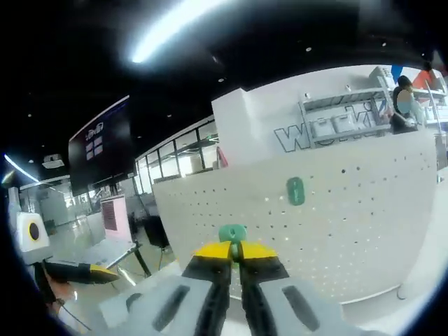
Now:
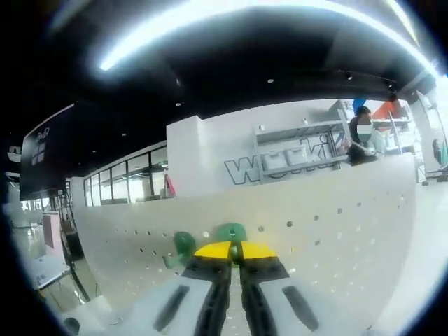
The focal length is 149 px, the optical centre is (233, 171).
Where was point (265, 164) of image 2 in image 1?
[314, 131]
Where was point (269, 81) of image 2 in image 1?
[307, 49]
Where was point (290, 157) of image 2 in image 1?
[337, 125]
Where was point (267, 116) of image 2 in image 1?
[310, 84]
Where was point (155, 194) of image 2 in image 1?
[207, 167]
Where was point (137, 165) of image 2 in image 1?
[185, 142]
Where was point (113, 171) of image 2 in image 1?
[161, 152]
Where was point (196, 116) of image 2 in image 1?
[240, 89]
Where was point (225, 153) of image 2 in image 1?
[274, 122]
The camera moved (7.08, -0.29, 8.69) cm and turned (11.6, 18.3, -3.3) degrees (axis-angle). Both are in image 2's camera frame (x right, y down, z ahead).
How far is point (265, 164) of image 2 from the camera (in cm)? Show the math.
Match in image 1: (314, 131)
Lens distortion: too large to triangulate
Depth ≈ 194.8 cm
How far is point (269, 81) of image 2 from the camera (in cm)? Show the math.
Match in image 1: (307, 49)
Lens distortion: too large to triangulate
Depth ≈ 204.9 cm
